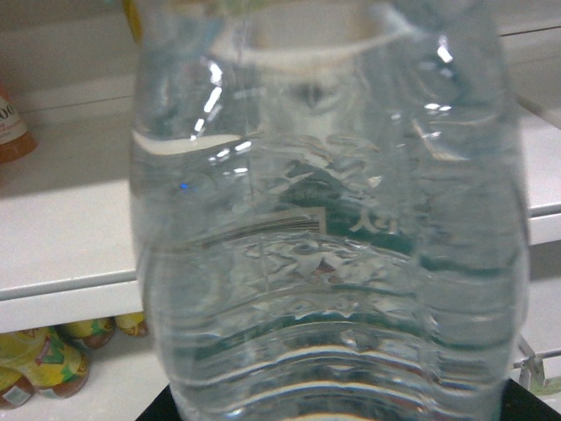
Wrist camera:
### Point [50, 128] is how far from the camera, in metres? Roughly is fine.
Approximately 0.52 m.

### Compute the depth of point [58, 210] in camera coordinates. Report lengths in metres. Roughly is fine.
Estimated at 0.35 m.

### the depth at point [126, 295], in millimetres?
That's 269 mm.

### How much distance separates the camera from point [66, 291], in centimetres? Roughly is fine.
27 cm from the camera.

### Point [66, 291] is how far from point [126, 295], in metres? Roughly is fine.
About 0.05 m, straight-line.

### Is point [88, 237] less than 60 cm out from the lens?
Yes

